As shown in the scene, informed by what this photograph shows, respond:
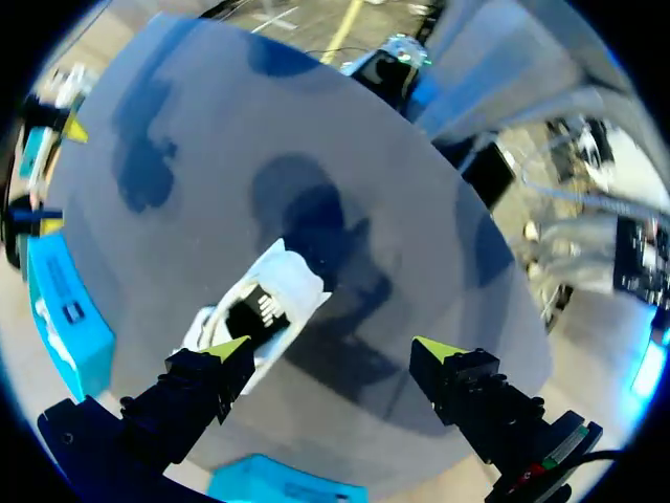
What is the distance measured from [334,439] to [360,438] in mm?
51

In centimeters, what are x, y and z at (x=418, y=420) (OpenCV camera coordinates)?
(16.8, 32.4, 32.5)

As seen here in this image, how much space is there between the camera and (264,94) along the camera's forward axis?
0.238 metres

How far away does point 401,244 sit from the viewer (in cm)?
27.4

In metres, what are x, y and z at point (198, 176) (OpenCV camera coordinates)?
(-0.185, -0.110, 0.249)

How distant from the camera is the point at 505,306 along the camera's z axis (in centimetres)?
29.8

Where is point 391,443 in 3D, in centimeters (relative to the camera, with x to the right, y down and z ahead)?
(12.2, 39.7, 33.3)

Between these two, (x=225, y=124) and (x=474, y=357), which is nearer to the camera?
(x=474, y=357)

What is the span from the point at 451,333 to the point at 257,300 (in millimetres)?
288

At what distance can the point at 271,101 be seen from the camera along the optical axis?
0.240m

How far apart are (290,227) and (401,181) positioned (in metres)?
0.152

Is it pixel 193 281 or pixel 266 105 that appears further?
pixel 193 281

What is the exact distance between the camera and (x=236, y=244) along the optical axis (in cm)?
26.5

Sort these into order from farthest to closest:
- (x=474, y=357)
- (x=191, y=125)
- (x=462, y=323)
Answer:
1. (x=462, y=323)
2. (x=191, y=125)
3. (x=474, y=357)

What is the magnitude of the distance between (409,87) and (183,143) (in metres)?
0.733

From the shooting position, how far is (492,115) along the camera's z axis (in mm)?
367

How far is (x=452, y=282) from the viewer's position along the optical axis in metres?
0.285

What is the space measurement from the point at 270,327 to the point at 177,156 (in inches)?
10.92

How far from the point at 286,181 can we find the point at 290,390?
30.5 centimetres

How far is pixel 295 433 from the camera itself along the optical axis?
12.39 inches

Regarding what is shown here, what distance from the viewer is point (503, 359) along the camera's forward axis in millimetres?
317

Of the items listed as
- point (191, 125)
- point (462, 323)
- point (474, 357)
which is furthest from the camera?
point (462, 323)

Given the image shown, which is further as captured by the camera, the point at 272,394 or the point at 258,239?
the point at 272,394
